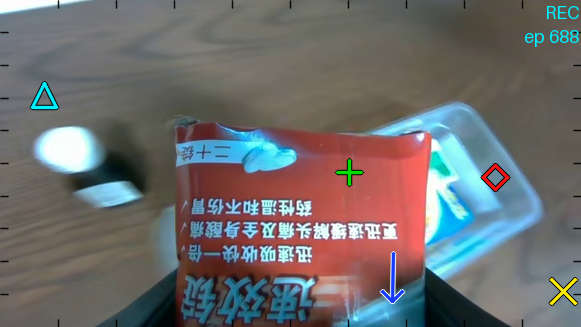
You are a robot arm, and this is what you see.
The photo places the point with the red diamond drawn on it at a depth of 30.0 centimeters.
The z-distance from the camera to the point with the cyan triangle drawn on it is 32.6 centimeters.
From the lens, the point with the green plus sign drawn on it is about 7.1 centimeters away.
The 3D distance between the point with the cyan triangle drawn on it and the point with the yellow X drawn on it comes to 64.2 centimeters.
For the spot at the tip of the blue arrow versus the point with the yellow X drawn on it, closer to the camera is the spot at the tip of the blue arrow.
